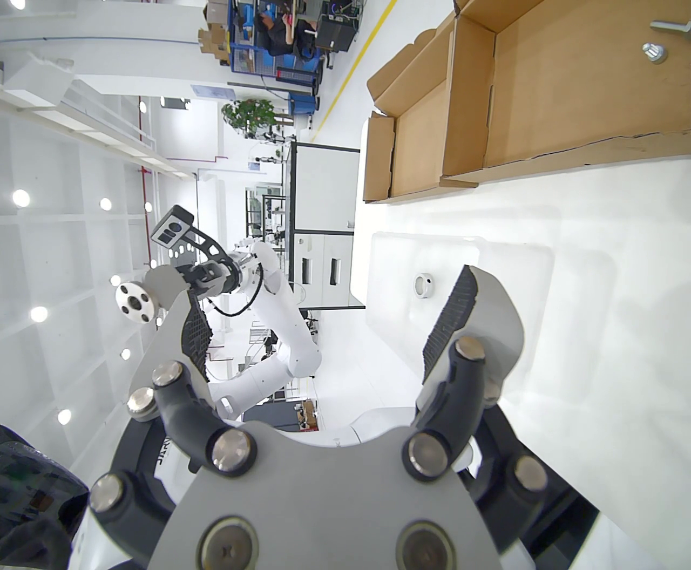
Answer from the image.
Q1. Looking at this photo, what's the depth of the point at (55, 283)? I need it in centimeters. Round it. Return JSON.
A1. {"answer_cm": 356}

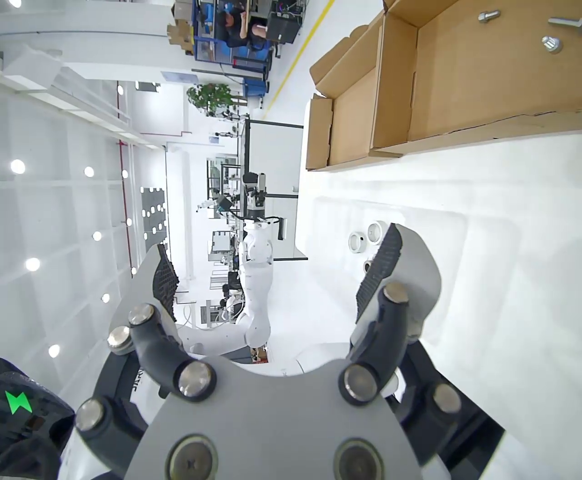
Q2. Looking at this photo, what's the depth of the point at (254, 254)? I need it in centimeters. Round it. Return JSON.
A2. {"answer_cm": 68}

